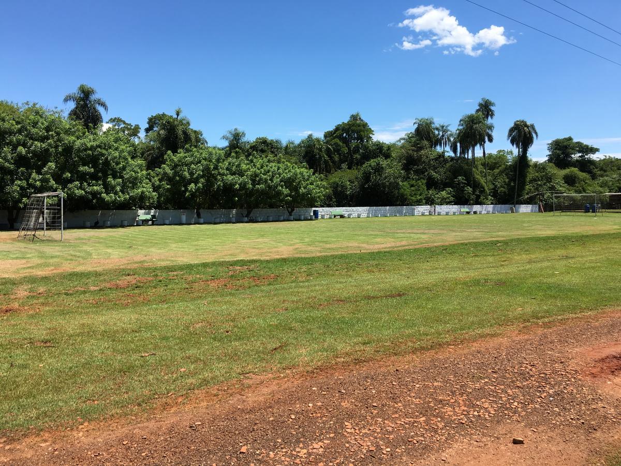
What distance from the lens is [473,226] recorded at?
126 ft

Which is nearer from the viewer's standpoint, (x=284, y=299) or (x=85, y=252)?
(x=284, y=299)

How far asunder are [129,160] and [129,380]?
44748mm

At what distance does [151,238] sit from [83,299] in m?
19.4

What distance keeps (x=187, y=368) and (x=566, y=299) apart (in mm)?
7633

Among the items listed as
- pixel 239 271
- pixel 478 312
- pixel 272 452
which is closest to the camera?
pixel 272 452

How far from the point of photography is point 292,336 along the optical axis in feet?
21.3

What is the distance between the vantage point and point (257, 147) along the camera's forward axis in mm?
76375

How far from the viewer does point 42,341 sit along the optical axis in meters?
6.44

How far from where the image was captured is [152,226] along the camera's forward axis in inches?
1943

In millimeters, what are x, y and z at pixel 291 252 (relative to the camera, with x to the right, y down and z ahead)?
(-863, 910, 19266)

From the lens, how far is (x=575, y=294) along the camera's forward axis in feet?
29.8

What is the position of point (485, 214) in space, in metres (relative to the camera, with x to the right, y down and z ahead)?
(31.82, -3.35, 76.81)

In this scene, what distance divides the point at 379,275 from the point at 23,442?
34.1 ft

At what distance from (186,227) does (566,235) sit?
111ft

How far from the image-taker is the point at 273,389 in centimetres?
467

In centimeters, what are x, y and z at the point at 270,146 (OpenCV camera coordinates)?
(-746, -1603, 7844)

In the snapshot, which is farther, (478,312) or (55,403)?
(478,312)

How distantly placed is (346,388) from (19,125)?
43.9m

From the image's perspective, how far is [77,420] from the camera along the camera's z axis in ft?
13.1

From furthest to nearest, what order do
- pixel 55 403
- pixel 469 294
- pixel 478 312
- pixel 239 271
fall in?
pixel 239 271 > pixel 469 294 > pixel 478 312 > pixel 55 403

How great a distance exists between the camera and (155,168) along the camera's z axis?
64.9 m
